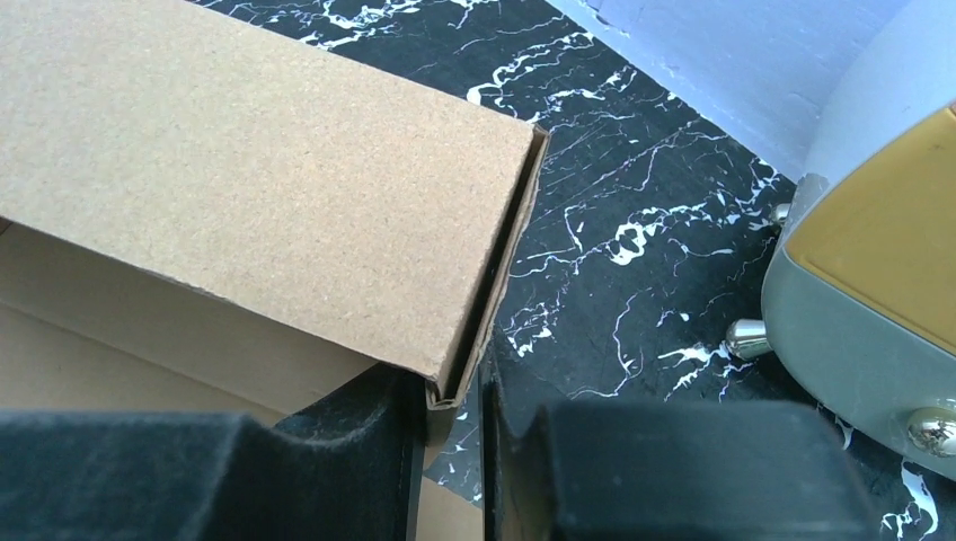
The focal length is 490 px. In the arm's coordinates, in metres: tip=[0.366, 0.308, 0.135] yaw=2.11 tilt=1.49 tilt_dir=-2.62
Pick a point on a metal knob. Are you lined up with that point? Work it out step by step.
Metal knob: at (930, 428)
Going straight down, the gripper lands at: (453, 333)
Offset right in the picture ≈ 0.236 m
Offset up in the picture ≈ -0.003 m
Picture right, in the arm's axes = (cos(yaw), sin(yaw)) = (cos(2.11), sin(2.11)) = (-0.513, 0.858)
Picture up, in the arm's axes = (-sin(yaw), cos(yaw)) = (-0.858, -0.513)
Move = offset right × picture right + offset up × picture up = 0.236 × (-0.513, 0.858) + (-0.003) × (-0.858, -0.513) = (-0.118, 0.204) m
New position = tip + move = (0.366, 0.308) + (-0.118, 0.204) = (0.248, 0.512) m
Length of the move = √((-0.118)² + 0.204²) = 0.236 m
Lined up (within 0.02 m)? 0.236 ≥ 0.02, so no
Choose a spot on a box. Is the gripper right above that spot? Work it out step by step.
Box: at (267, 203)
Going straight down, the gripper lands at: (453, 333)
Offset right in the picture ≈ -0.041 m
Offset up in the picture ≈ -0.012 m (measured parallel to the ground, though from here the point appears above the landing spot)
Picture right, in the arm's axes = (cos(yaw), sin(yaw)) = (cos(2.11), sin(2.11)) = (-0.513, 0.858)
Picture up, in the arm's axes = (-sin(yaw), cos(yaw)) = (-0.858, -0.513)
Move = offset right × picture right + offset up × picture up = -0.041 × (-0.513, 0.858) + (-0.012) × (-0.858, -0.513) = (0.031, -0.029) m
New position = tip + move = (0.366, 0.308) + (0.031, -0.029) = (0.397, 0.279) m
Length of the move = √(0.031² + (-0.029)²) = 0.042 m
Lined up (within 0.02 m)? 0.042 ≥ 0.02, so no
